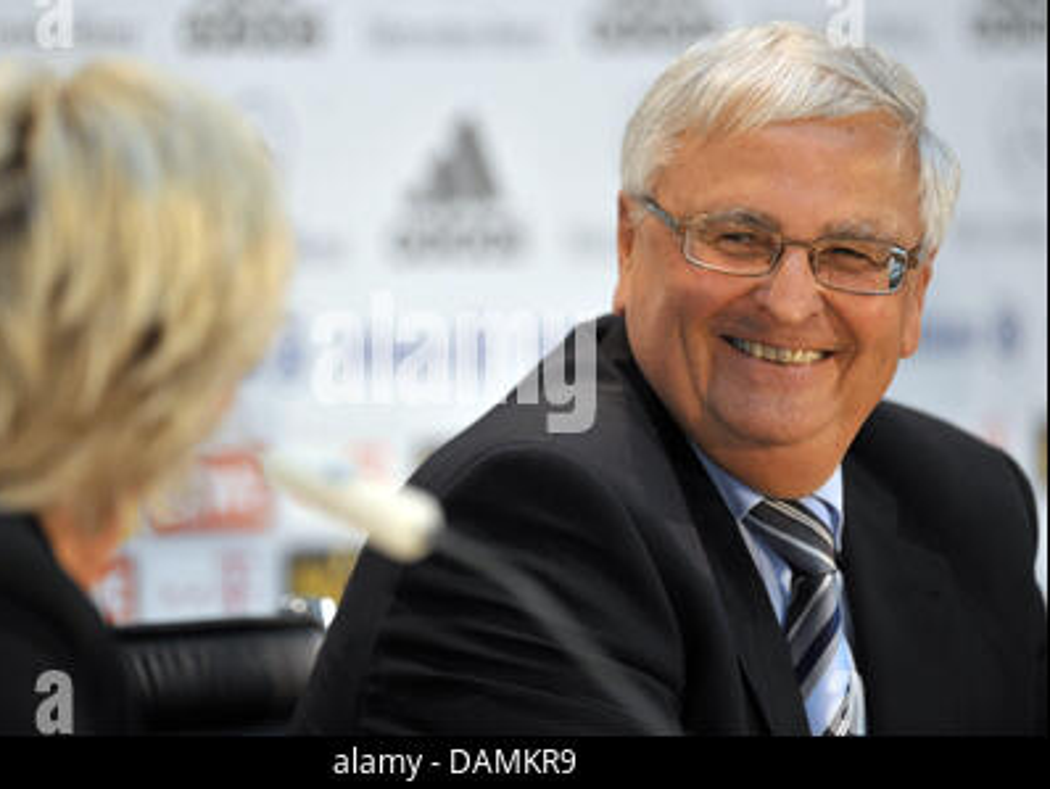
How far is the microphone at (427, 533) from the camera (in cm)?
218.9
